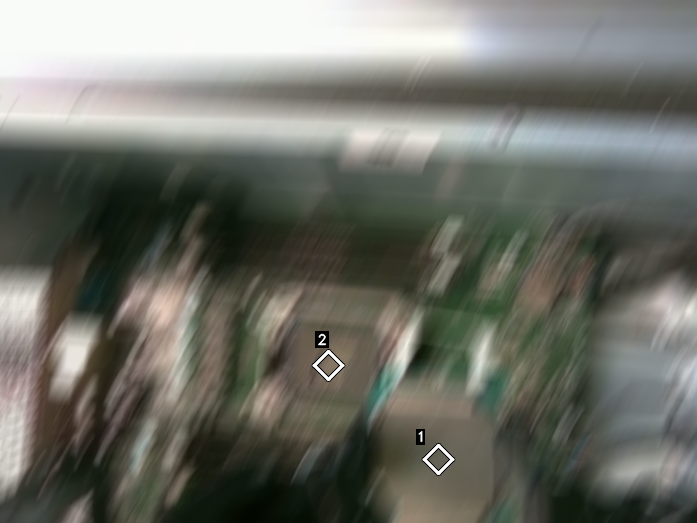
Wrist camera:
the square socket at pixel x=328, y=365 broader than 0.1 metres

no

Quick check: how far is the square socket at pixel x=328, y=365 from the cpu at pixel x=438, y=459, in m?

0.117 metres

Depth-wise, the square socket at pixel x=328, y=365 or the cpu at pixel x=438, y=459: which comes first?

the cpu

